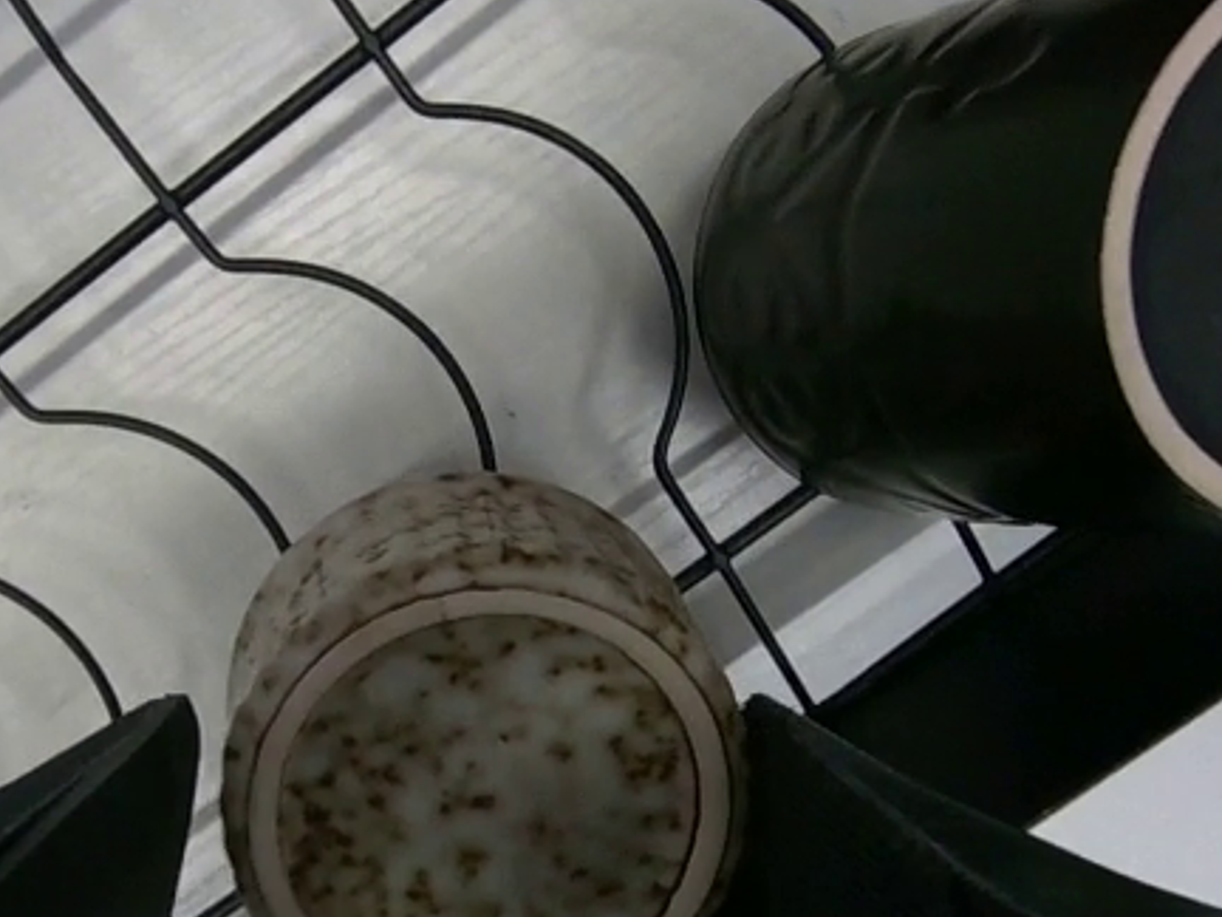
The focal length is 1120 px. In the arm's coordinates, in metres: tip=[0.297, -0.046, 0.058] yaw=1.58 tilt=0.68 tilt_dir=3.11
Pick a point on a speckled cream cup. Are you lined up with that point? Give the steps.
Speckled cream cup: at (468, 788)
Going straight down, the gripper lands at: (459, 697)
Gap right in the picture ≈ 0.001 m
Gap up in the picture ≈ -0.005 m
Picture right, in the arm's axes = (cos(yaw), sin(yaw)) = (cos(1.58), sin(1.58)) = (-0.009, 1.000)
Picture up, in the arm's axes = (-sin(yaw), cos(yaw)) = (-1.000, -0.009)
Move = gap right × picture right + gap up × picture up = 0.001 × (-0.009, 1.000) + (-0.005) × (-1.000, -0.009) = (0.005, 0.001) m
Goal = tip + move = (0.297, -0.046) + (0.005, 0.001) = (0.302, -0.045) m
Length of the move = √(0.005² + 0.001²) = 0.005 m
Lined up (within 0.02 m)? 0.005 < 0.02, so yes
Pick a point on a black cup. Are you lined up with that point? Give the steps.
Black cup: at (932, 264)
Going straight down, the gripper lands at: (459, 697)
Gap right in the picture ≈ 0.045 m
Gap up in the picture ≈ 0.055 m
Picture right, in the arm's axes = (cos(yaw), sin(yaw)) = (cos(1.58), sin(1.58)) = (-0.009, 1.000)
Picture up, in the arm's axes = (-sin(yaw), cos(yaw)) = (-1.000, -0.009)
Move = gap right × picture right + gap up × picture up = 0.045 × (-0.009, 1.000) + 0.055 × (-1.000, -0.009) = (-0.055, 0.045) m
Goal = tip + move = (0.297, -0.046) + (-0.055, 0.045) = (0.242, -0.001) m
Length of the move = √((-0.055)² + 0.045²) = 0.071 m
Lined up (within 0.02 m)? 0.071 ≥ 0.02, so no
